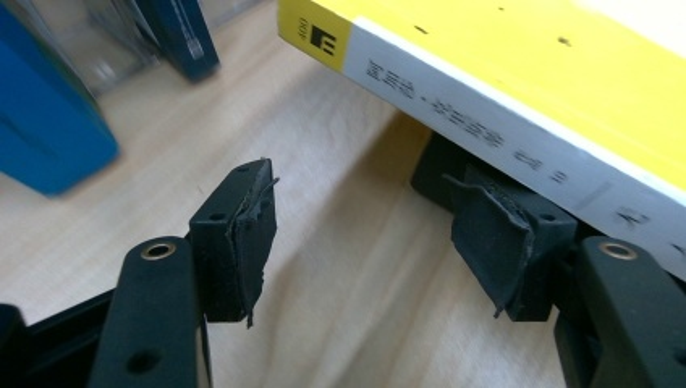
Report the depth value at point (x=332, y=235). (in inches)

4.8

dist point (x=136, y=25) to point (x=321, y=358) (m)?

0.160

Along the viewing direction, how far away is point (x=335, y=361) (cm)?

10.2

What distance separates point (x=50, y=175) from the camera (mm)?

115

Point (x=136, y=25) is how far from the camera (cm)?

15.6

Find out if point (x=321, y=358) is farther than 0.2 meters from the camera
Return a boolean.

False

